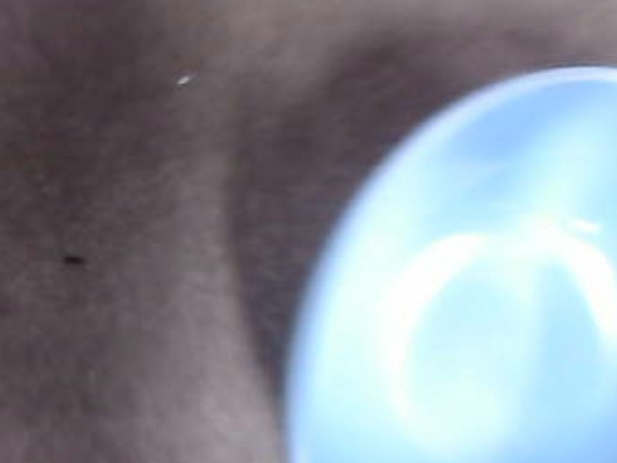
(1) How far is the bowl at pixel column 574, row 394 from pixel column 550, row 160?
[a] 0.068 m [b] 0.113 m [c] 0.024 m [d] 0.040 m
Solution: a
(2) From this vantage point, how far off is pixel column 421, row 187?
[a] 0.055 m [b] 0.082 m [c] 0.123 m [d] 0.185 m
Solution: d
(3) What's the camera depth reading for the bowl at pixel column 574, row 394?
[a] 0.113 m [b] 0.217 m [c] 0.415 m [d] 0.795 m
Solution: b
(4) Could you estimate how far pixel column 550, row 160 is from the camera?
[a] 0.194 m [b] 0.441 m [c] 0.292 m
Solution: a
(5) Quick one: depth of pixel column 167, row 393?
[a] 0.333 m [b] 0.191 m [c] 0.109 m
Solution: b
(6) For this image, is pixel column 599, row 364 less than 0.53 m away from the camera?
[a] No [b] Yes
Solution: b
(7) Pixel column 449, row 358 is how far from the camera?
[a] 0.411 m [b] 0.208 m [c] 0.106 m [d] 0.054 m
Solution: b
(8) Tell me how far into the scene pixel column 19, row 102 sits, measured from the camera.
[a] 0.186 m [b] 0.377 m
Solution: a
